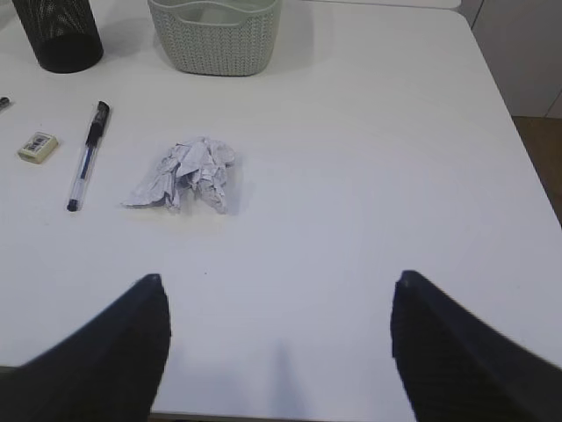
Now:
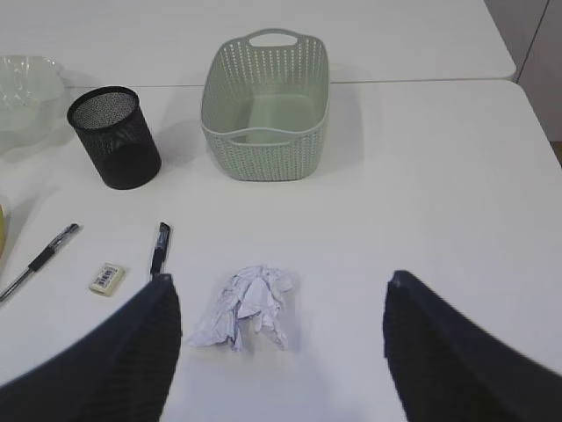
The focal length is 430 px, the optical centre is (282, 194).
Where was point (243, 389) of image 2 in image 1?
[178, 245]
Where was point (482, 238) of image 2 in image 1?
[418, 132]
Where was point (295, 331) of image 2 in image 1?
[234, 198]
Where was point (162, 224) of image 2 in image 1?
[100, 103]
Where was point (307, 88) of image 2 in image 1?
out of view
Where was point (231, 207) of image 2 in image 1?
[176, 95]
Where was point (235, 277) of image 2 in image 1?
[176, 146]
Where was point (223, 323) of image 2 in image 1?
[161, 183]
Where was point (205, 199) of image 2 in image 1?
[149, 86]
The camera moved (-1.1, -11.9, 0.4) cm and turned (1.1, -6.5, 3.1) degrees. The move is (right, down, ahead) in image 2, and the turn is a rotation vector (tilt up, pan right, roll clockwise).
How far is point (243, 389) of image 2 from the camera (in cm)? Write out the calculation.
Match in image 1: (178, 245)
Lens distortion: small
With the camera's turn undone = (178, 245) rotated by (-1.1, 6.5, -3.1) degrees = (231, 256)
Disparity in y = 256 − 389 = -133 px
Pixels from centre = 256 − 194 = 62 px
Depth = (focal length × move down − pixels from centre × move ahead) / disparity = (430 × (-11.9) − 62 × 0.4) / (-133) = (-5117 − 24.8) / (-133) = -5141.8 / (-133) = 38.7 cm
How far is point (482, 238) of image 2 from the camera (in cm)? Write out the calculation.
Match in image 1: (418, 132)
Lens distortion: small
With the camera's turn undone = (418, 132) rotated by (-1.1, 6.5, -3.1) degrees = (470, 129)
Disparity in y = 129 − 238 = -109 px
Pixels from centre = 129 − 194 = -65 px
Depth = (focal length × move down − pixels from centre × move ahead) / disparity = (430 × (-11.9) − (-65) × 0.4) / (-109) = (-5117 − (-26)) / (-109) = -5091 / (-109) = 46.7 cm
